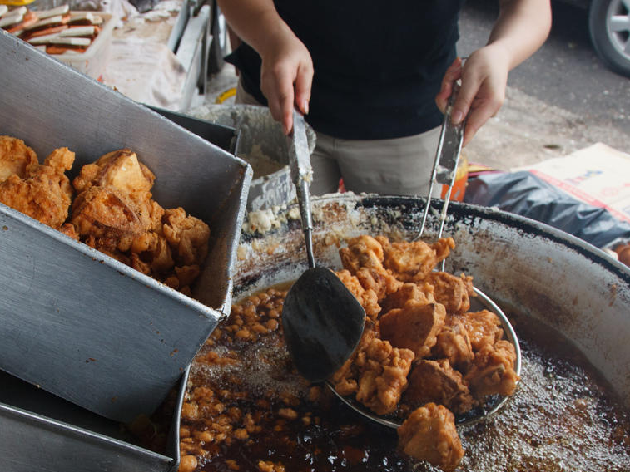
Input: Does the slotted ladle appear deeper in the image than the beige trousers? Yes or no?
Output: No
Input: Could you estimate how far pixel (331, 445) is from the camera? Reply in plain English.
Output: Its depth is about 699 millimetres.
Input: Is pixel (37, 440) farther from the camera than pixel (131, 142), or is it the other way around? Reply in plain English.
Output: Pixel (131, 142), it's more distant.
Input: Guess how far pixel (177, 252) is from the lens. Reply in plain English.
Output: About 616 millimetres from the camera.
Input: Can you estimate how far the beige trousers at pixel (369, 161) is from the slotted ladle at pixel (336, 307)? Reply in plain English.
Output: It comes to 397 millimetres.
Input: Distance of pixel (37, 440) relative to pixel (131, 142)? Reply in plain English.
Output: Roughly 276 millimetres in a straight line.
